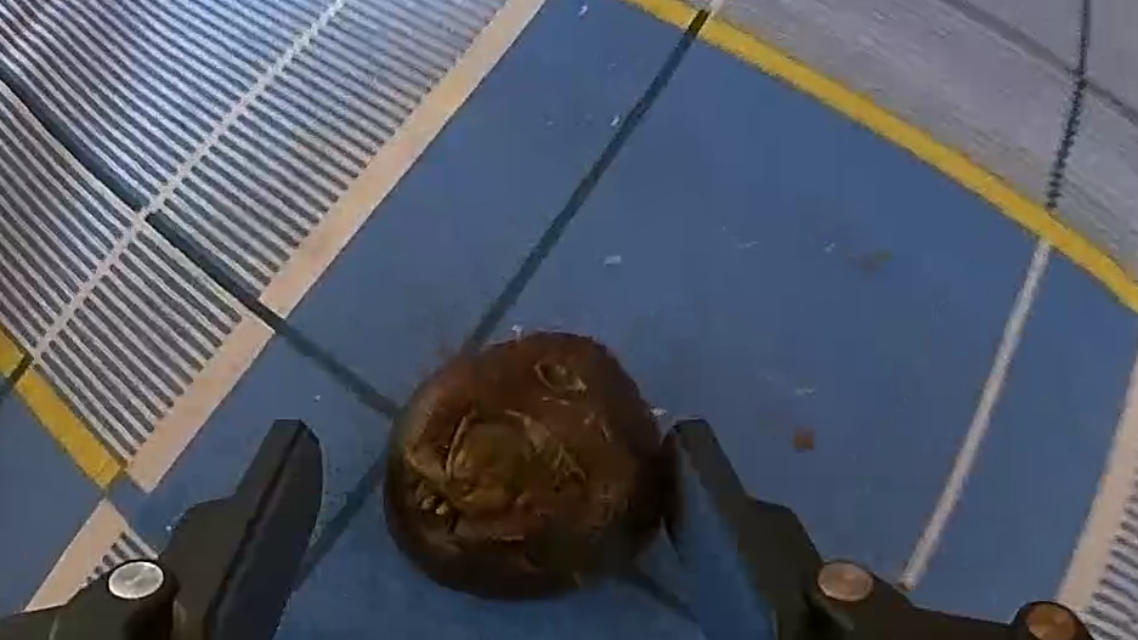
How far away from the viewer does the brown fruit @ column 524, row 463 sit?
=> 4.1 inches
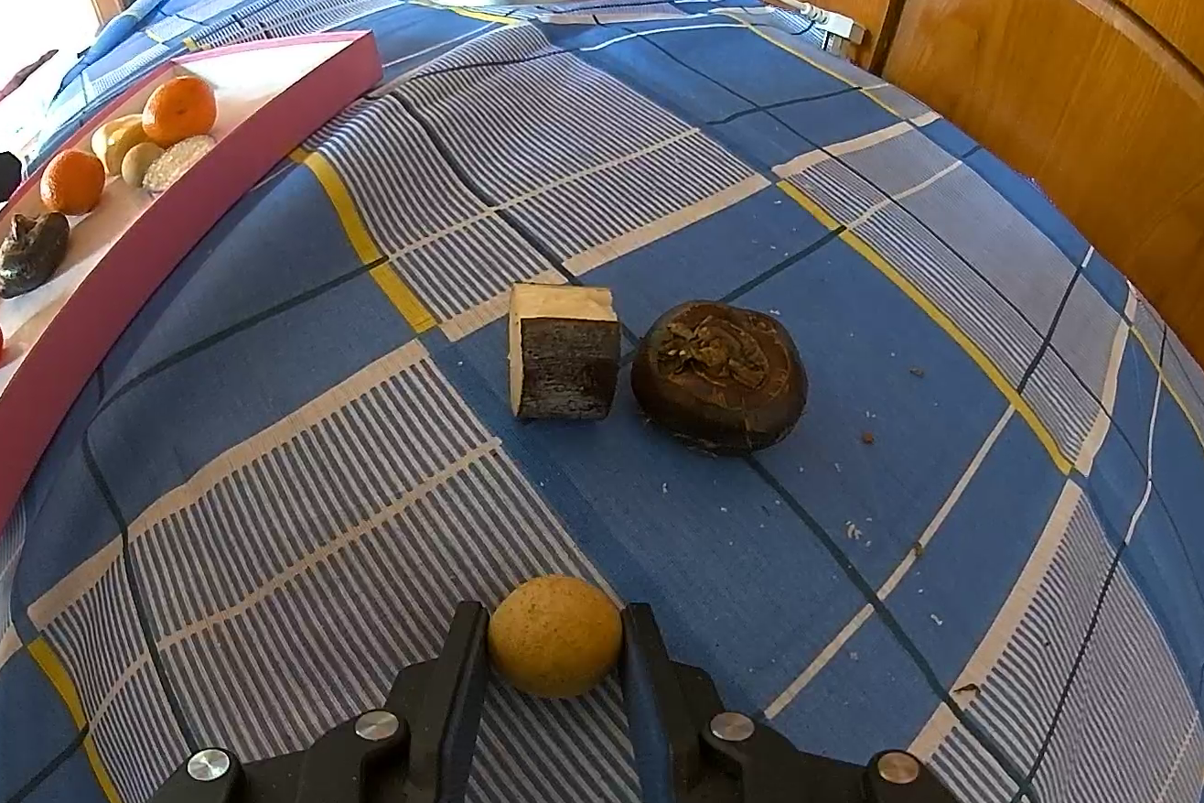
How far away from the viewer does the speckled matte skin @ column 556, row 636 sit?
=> 4.0 inches
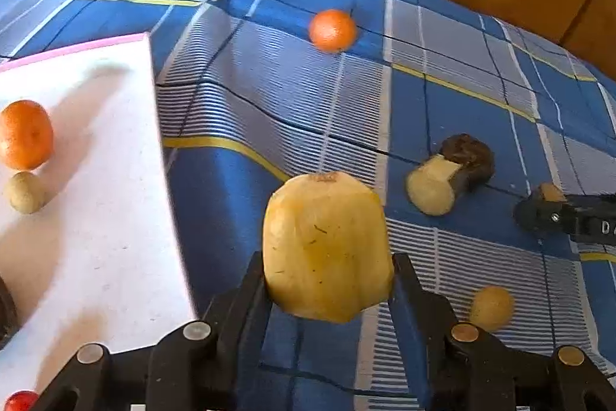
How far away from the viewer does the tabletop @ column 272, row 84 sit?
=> 10.2 inches
